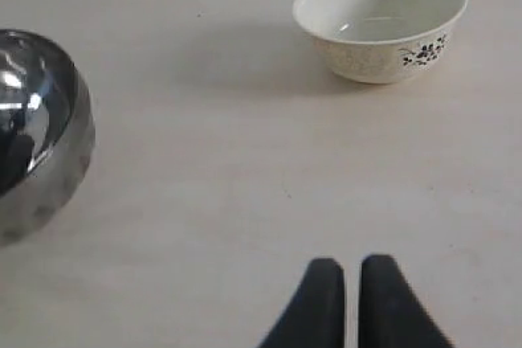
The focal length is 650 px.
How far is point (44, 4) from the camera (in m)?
0.653
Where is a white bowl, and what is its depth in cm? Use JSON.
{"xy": [379, 23], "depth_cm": 52.4}
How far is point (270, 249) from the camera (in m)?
0.360
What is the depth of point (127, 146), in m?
0.450
